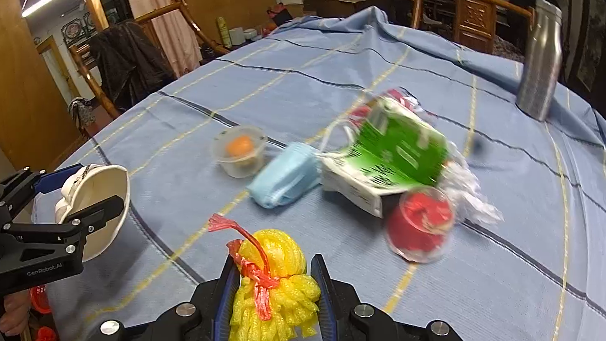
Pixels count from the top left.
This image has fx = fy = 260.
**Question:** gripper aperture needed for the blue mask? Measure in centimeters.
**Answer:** 3.9

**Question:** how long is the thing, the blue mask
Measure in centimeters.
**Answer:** 6.1

